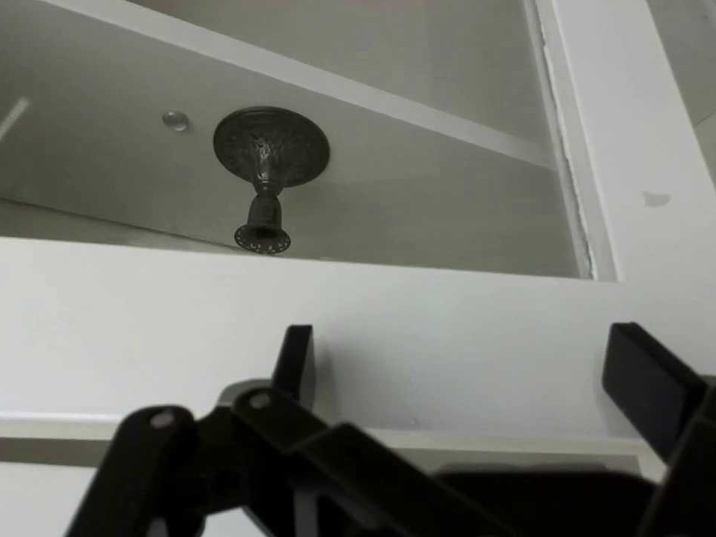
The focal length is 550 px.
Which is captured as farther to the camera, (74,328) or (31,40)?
(31,40)

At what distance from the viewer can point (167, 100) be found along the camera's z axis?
1.400ft

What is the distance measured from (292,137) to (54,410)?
34.2cm

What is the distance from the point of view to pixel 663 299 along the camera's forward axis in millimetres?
193

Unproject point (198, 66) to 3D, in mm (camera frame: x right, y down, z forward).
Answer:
(-115, -146, 397)

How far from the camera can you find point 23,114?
445 millimetres

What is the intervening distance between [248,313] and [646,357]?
110 mm

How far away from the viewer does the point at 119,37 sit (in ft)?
1.239

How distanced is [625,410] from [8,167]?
546mm

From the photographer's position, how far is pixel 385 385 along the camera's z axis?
0.532 feet

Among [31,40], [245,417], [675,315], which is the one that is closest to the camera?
[245,417]

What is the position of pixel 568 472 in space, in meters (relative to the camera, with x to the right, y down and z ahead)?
(0.037, 0.035, 0.095)

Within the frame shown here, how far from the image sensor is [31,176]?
0.516m

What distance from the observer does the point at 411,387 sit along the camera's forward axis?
163 millimetres

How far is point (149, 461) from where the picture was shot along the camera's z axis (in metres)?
0.095

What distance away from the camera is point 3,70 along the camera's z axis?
0.405 meters

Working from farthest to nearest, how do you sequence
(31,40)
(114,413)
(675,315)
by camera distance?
(31,40)
(675,315)
(114,413)

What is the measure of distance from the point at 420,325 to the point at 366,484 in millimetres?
93

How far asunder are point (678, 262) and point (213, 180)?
41.0cm

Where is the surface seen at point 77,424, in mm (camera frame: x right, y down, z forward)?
(-75, 42, 147)

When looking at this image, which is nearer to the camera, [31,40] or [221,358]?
[221,358]

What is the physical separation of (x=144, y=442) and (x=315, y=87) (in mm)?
359

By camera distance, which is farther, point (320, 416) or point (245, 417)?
point (320, 416)
